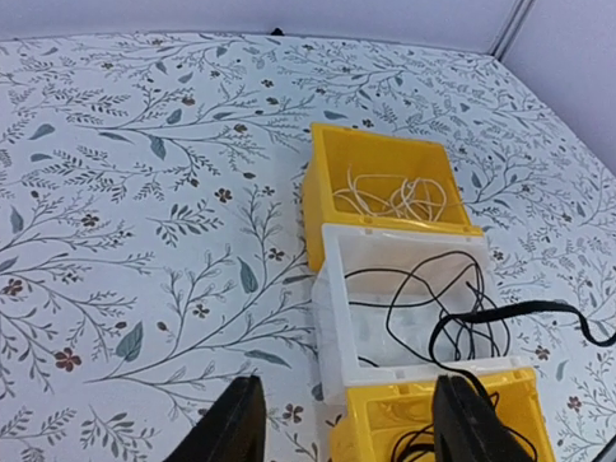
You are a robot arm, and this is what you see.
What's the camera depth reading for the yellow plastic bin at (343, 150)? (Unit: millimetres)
Approx. 405 mm.
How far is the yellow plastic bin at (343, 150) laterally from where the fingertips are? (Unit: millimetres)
Left: 7 mm.
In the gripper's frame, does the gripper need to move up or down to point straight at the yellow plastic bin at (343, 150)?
Down.
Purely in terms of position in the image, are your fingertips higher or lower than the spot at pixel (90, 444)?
Higher.
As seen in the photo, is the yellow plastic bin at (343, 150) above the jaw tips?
Yes.
